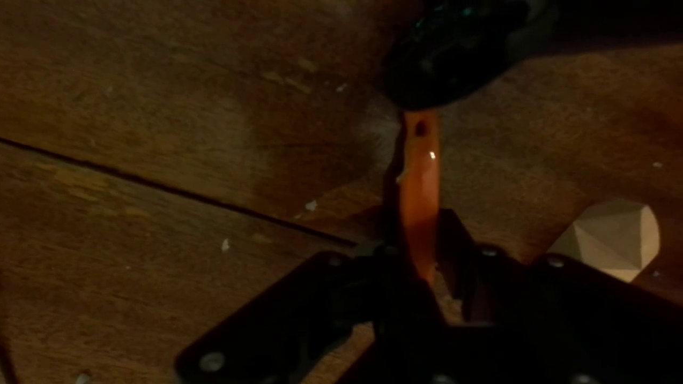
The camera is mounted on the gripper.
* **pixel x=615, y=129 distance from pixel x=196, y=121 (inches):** 7.1
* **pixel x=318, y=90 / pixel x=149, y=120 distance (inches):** 2.6
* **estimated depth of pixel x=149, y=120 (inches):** 5.9
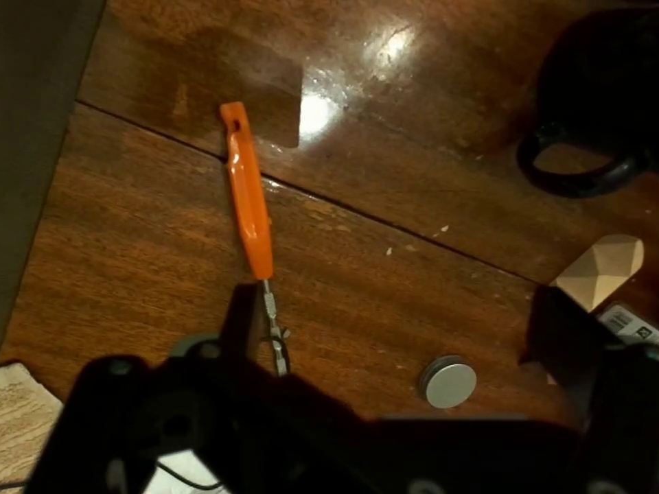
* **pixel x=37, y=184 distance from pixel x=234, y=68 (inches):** 33.7
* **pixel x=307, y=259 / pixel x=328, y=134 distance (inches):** 3.1
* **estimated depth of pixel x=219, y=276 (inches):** 12.0
